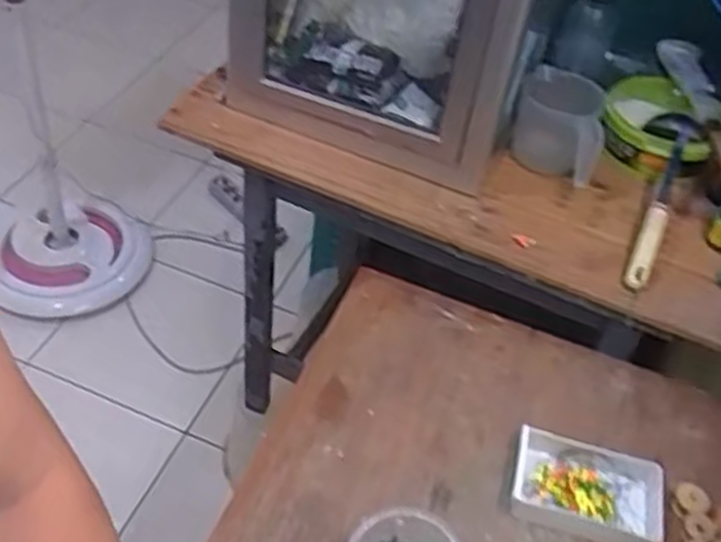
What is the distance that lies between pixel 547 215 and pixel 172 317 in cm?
110.0

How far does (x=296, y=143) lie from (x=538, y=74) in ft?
1.092

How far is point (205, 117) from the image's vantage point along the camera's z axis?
1037 millimetres

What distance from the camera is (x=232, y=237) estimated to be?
197.4 centimetres

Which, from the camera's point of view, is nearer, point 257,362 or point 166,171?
point 257,362

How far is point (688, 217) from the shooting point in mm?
996

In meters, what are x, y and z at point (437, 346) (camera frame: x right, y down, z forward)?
(0.088, 0.086, 0.921)

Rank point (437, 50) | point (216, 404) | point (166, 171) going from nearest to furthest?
point (437, 50) → point (216, 404) → point (166, 171)

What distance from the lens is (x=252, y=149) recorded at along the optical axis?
0.994m

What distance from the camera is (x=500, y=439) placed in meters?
0.821

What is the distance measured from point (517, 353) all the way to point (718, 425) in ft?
0.746

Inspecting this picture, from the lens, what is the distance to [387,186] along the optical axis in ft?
3.196

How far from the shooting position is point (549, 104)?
953 millimetres

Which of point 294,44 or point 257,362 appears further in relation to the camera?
point 257,362

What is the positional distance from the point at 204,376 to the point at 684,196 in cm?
105.0

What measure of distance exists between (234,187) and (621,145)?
1.228 meters

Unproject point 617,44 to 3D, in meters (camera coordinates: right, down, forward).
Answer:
(0.358, -0.315, 1.113)

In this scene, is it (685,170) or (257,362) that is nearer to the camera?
(685,170)

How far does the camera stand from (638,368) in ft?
3.008

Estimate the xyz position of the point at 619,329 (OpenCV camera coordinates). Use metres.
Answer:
(0.315, 0.071, 0.979)

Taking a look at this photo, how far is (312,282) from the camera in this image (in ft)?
5.719

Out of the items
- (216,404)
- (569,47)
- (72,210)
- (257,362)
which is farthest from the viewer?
(72,210)

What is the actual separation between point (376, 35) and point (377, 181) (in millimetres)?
187
